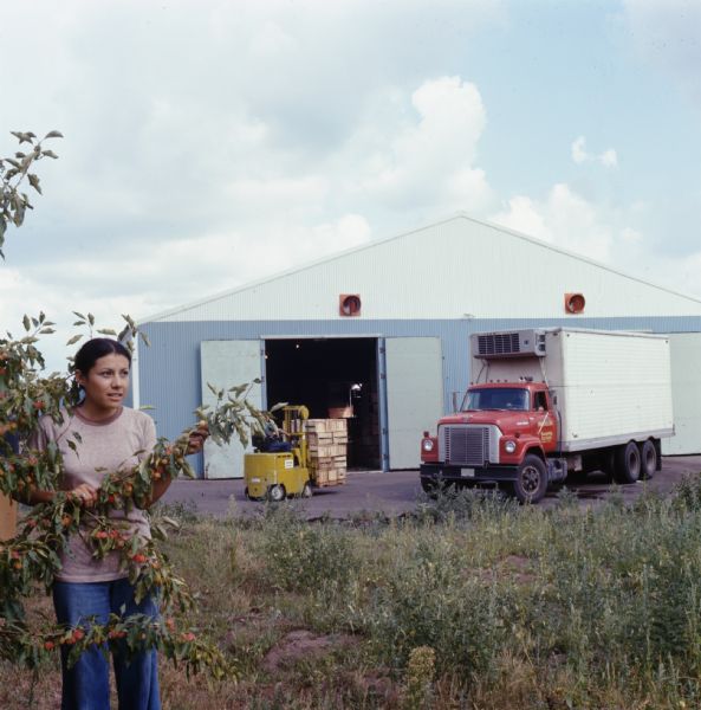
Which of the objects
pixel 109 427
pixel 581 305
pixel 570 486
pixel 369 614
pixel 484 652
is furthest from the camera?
pixel 581 305

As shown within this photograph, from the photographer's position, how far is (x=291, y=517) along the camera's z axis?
35.5 feet

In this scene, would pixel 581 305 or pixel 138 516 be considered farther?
pixel 581 305

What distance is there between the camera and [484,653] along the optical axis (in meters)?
4.94

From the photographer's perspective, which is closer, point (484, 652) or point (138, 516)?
point (138, 516)

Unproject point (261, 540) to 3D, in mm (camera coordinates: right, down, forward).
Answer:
(-976, 2036, 9578)

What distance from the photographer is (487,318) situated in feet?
84.2

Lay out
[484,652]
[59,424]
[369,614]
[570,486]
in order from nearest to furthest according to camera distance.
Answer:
[59,424] < [484,652] < [369,614] < [570,486]

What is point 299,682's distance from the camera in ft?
17.5

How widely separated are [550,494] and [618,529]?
9.88m

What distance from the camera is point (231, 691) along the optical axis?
519 centimetres

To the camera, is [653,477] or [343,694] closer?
[343,694]

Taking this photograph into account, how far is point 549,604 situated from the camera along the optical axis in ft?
21.3

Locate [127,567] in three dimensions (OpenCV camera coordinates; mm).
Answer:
(-844, 801, 3287)

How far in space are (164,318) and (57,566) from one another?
829 inches

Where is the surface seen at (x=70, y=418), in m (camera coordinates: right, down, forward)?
(-1.14, 0.26, 3.53)

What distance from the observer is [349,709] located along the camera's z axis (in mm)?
4848

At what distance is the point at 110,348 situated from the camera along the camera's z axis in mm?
3748

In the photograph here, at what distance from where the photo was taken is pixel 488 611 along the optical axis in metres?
5.14

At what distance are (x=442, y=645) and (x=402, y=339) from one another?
20076 mm

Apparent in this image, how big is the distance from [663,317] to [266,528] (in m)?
20.2

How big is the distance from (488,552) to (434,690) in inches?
162

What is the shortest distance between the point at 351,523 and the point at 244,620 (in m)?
5.58
